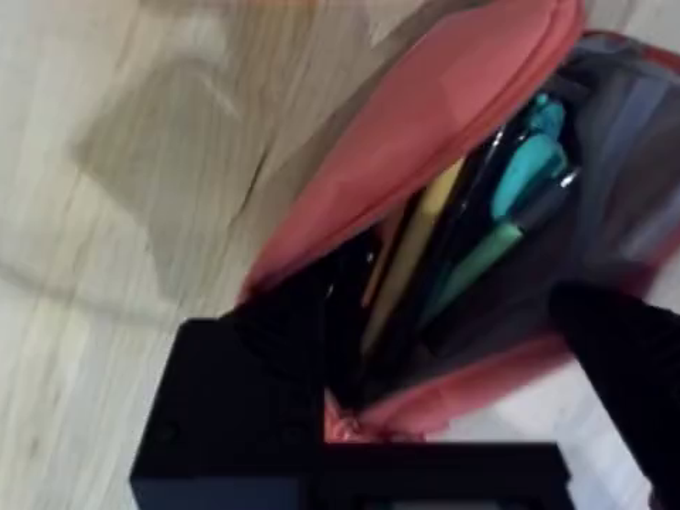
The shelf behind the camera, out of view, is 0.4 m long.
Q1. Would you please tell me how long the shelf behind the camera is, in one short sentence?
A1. The shelf is 0.4 m long.

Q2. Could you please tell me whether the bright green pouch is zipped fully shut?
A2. It's coral-pink, and it's open.

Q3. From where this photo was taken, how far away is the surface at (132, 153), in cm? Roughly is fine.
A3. 21 centimetres

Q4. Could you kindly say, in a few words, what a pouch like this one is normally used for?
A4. Holding pens and pencils

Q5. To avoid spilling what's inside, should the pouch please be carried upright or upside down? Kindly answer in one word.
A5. Upright

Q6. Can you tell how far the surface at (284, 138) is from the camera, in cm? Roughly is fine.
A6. 23 centimetres

